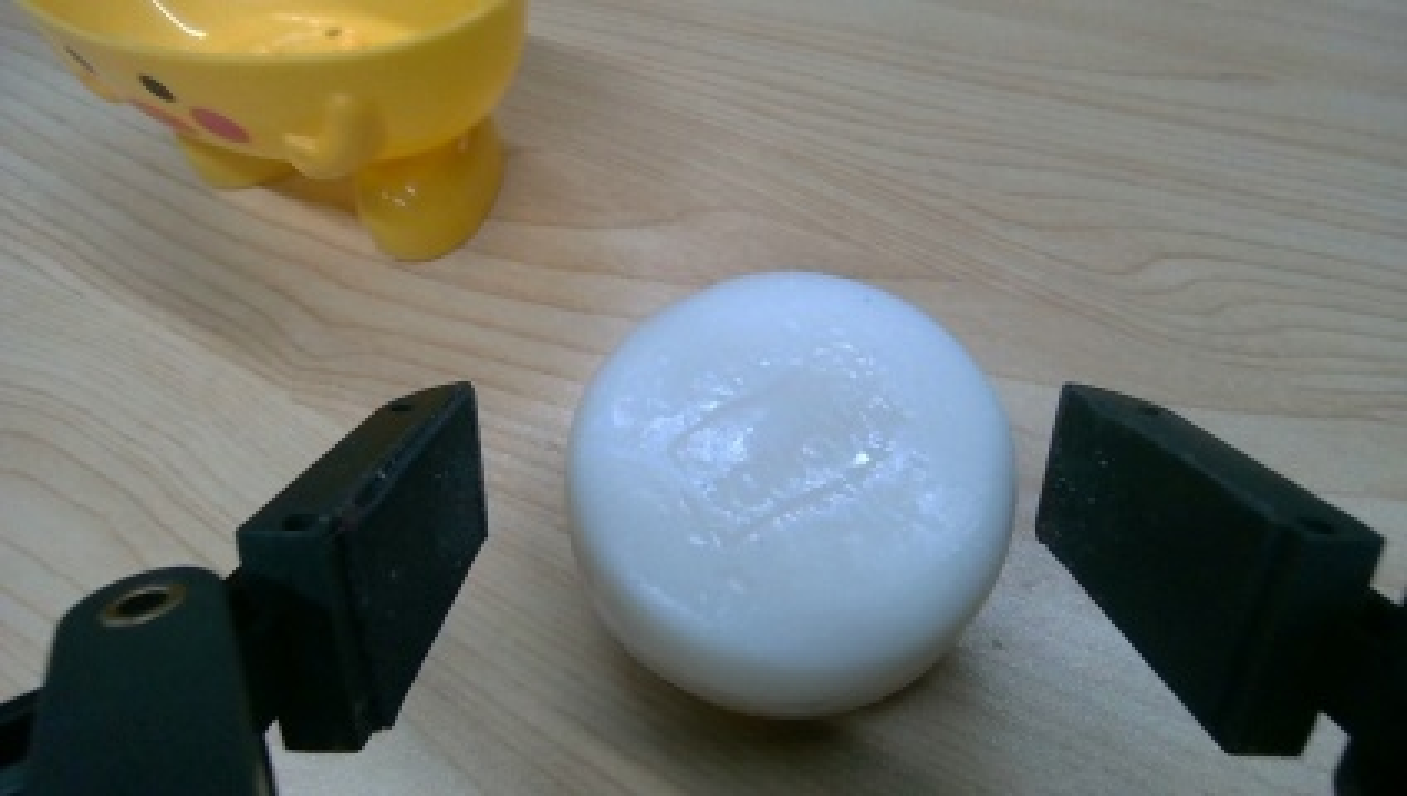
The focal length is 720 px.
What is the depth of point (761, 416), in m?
0.102
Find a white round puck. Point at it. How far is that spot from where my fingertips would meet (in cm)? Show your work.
Where the fingertips would meet: at (759, 439), depth ≈ 11.2 cm
White round puck: at (791, 489), depth ≈ 9.7 cm
Forward = object depth - fingertip depth = 9.7 - 11.2 = -1.5 cm
Right of the fingertips ≈ 0.3 cm
Down from the fingertips ≈ 0.6 cm
Distance = √(forward² + right² + down²) = √((-1.5)² + 0.3² + 0.6²) = 1.6 cm
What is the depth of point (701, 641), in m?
0.091
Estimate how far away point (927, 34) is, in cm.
20.1
